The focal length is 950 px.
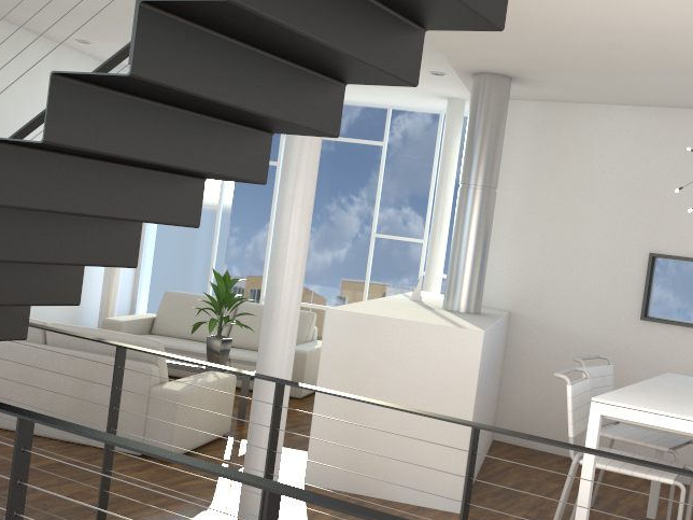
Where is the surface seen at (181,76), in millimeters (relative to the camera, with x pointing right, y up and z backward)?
(-390, 433, -2268)

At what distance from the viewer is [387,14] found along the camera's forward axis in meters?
2.59

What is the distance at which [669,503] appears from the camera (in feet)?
13.6

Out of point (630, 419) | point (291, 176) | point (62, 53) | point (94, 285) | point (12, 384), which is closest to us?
point (630, 419)

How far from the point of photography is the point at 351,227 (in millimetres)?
9042

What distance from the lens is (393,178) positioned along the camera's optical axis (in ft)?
29.4

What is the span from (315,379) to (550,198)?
2193 mm

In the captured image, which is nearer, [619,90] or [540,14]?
[540,14]

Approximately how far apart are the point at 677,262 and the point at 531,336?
1006 mm

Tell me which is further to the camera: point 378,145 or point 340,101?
point 378,145

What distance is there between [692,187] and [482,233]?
52.2 inches

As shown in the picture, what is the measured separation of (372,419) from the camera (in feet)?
14.6

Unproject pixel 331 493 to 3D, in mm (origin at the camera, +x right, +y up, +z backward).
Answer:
(-67, -1084, -4424)

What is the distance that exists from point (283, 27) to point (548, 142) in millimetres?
4112

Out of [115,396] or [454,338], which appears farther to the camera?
[454,338]

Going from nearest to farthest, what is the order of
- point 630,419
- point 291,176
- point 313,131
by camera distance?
point 313,131 → point 630,419 → point 291,176

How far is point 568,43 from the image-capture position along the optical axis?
4.36 m

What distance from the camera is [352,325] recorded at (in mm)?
4469

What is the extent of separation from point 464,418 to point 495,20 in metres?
2.23

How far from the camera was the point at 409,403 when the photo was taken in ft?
14.5

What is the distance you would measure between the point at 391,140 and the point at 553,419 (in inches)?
149

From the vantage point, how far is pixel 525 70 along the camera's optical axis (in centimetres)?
513

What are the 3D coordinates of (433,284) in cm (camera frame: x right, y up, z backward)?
(71, -20, -779)
